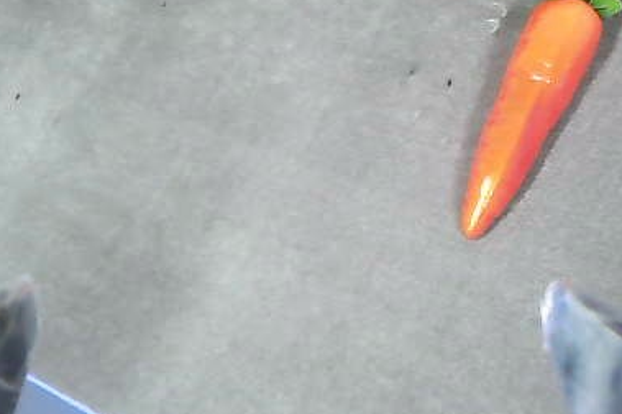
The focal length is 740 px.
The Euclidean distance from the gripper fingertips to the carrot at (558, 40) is 30.4 cm.
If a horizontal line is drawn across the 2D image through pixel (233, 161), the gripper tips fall below it.
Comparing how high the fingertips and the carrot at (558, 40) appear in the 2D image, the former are lower.
